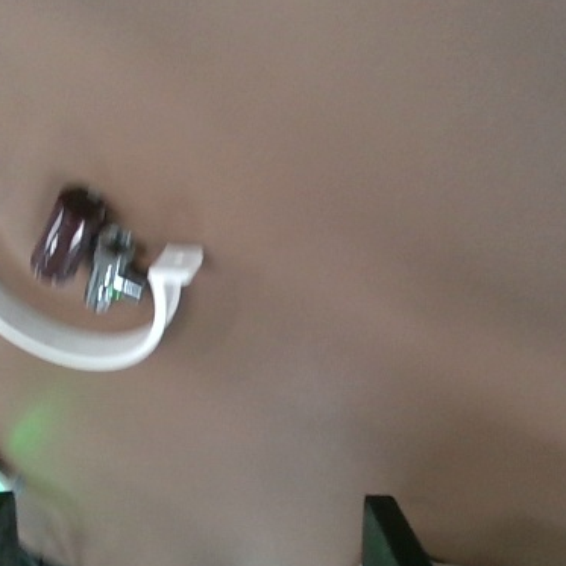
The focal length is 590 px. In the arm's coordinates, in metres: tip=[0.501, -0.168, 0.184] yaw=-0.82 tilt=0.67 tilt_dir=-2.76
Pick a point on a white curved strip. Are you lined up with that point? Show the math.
White curved strip: pixel (58, 325)
Going straight down, the gripper lands at: (304, 192)
Gap right in the picture ≈ -0.174 m
Gap up in the picture ≈ -0.138 m
Picture right, in the arm's axes = (cos(yaw), sin(yaw)) = (cos(-0.82), sin(-0.82)) = (0.682, -0.731)
Picture up, in the arm's axes = (-sin(yaw), cos(yaw)) = (0.731, 0.682)
Move = gap right × picture right + gap up × picture up = -0.174 × (0.682, -0.731) + (-0.138) × (0.731, 0.682) = (-0.220, 0.033) m
Goal = tip + move = (0.501, -0.168) + (-0.220, 0.033) = (0.281, -0.135) m
Distance to move = √((-0.220)² + 0.033²) = 0.222 m
Lined up (within 0.02 m)? 0.222 ≥ 0.02, so no
